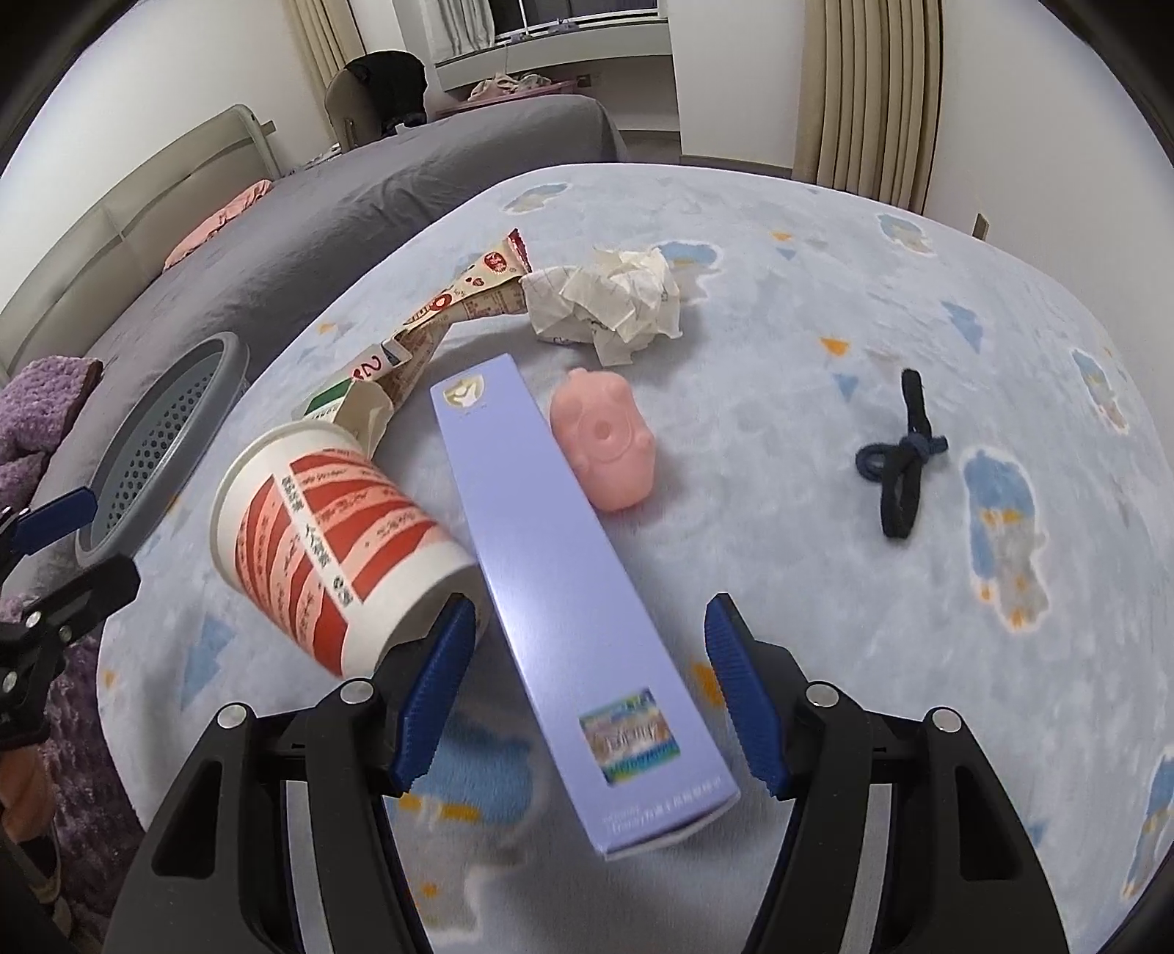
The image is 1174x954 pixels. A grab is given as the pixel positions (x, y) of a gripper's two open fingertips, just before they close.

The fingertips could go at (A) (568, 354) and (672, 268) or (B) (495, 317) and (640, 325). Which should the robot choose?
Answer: A

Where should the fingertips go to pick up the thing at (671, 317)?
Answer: [[513, 330], [701, 305]]

